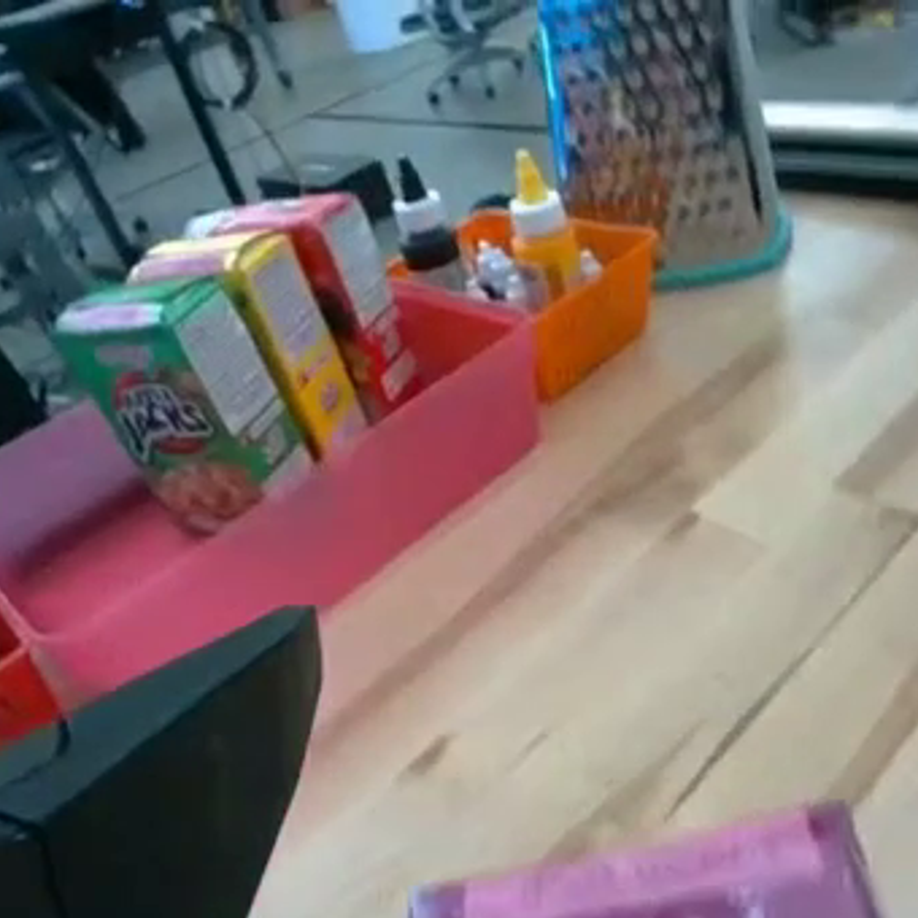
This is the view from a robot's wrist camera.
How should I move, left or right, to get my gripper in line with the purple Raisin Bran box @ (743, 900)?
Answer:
right
